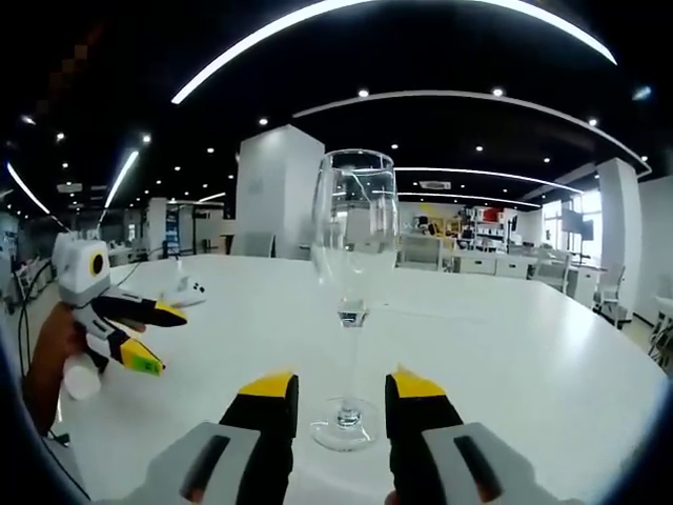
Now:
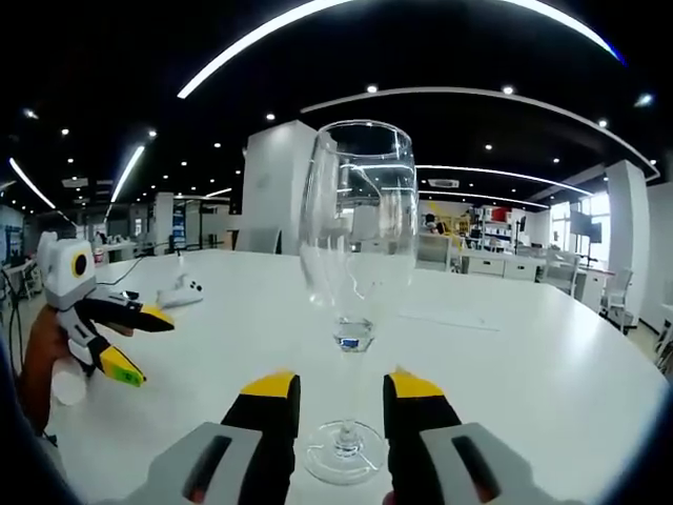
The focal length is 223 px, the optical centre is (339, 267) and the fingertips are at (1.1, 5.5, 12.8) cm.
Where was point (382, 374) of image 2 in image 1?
[384, 372]
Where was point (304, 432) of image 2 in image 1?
[308, 407]
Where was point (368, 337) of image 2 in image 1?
[363, 311]
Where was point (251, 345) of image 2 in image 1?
[257, 339]
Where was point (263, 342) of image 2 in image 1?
[267, 336]
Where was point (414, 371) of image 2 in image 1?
[415, 370]
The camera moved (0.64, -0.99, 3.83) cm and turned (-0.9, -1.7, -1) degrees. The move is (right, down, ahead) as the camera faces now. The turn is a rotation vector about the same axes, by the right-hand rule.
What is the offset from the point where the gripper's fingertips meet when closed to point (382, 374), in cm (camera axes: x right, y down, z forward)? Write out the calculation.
Same point in image 1: (384, 372)
Lens distortion: too large to triangulate
Depth by eye ~ 26.6 cm
Right of the camera ~ 5.7 cm
Down from the camera ~ 14.0 cm
From the fingertips = (right, down, depth) - fingertips = (5.7, 14.0, 26.6) - (1.1, 5.5, 12.8) = (4.6, 8.5, 13.8) cm
If I closed now, would that point be between the fingertips? no
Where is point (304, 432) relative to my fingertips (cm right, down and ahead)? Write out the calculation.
Same point in image 1: (308, 407)
Lens distortion: too large to triangulate
Depth by eye ~ 16.6 cm
Right of the camera ~ -3.3 cm
Down from the camera ~ 15.6 cm
From the fingertips = (right, down, depth) - fingertips = (-3.3, 15.6, 16.6) - (1.1, 5.5, 12.8) = (-4.4, 10.1, 3.8) cm
If I closed now, would that point be between the fingertips? no
